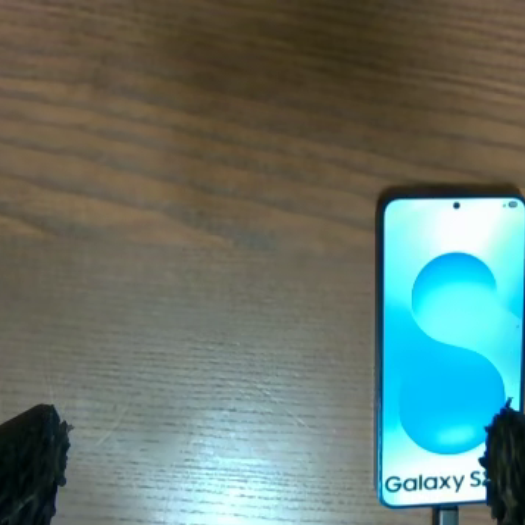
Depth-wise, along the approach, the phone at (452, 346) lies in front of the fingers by 12 centimetres.
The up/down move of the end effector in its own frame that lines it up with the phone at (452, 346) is 7 centimetres down.
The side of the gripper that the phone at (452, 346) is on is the right.
